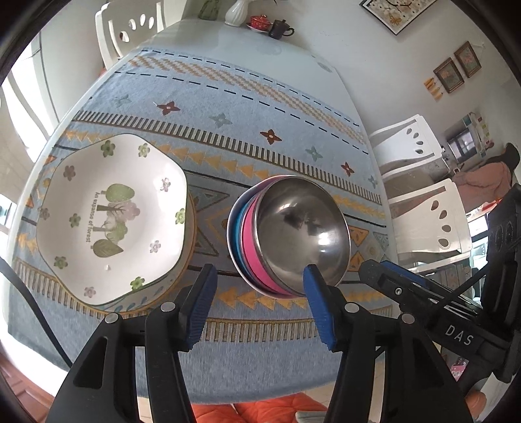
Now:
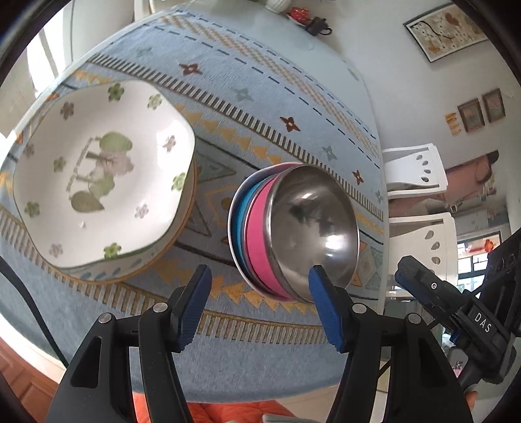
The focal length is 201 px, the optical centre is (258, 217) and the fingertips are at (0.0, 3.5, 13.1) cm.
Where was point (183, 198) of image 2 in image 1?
[186, 229]
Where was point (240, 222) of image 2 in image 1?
[237, 238]
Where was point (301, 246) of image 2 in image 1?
[297, 247]
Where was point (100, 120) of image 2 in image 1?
[100, 175]
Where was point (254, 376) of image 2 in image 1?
[282, 372]
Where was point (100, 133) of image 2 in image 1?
[103, 187]
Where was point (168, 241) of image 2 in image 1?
[182, 266]
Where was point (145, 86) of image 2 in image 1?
[132, 138]
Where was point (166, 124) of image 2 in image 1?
[158, 168]
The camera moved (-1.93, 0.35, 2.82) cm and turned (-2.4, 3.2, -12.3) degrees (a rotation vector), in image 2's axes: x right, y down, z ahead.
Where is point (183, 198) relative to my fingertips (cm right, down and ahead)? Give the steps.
In image 1: (186, 229)
Lens distortion: too large to triangulate
Estimated depth ≈ 16.4 cm
Right of the camera ≈ -6.5 cm
Down from the camera ≈ -1.6 cm
Offset = (right, down, depth) − fingertips = (-6.5, -1.6, 16.4) − (0.0, 3.5, 13.1) = (-6.5, -5.1, 3.3) cm
Would the fingertips close on that exact spot? no
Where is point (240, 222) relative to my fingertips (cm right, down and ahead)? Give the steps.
In image 1: (237, 238)
Lens distortion: small
With the camera's turn undone = (237, 238) rotated by (2.4, -3.2, 12.3) degrees = (223, 224)
Disparity in x = 223 − 240 = -17 px
Pixels from centre = 223 − 258 = -35 px
Depth = (focal length × move right − pixels from centre × move ahead) / disparity = (201 × (-1.93) − (-35) × 2.82) / (-17) = (-387.93 − (-98.7)) / (-17) = -289.23 / (-17) = 17.0 cm
Right of the camera = (x − centre x) × depth / focal length = (240 − 258) × 17.0 / 201 = -1.5 cm
Down from the camera = (y − centre y) × depth / focal length = (222 − 217) × 17.0 / 201 = 0.4 cm
Offset = (right, down, depth) − fingertips = (-1.5, 0.4, 17.0) − (0.0, 3.5, 13.1) = (-1.5, -3.1, 3.9) cm
Would the fingertips close on that exact spot? no
